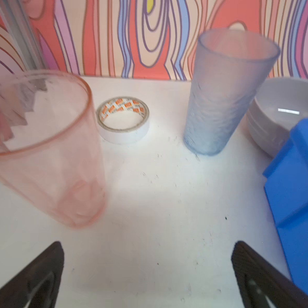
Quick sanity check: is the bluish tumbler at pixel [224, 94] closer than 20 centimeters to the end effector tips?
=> Yes
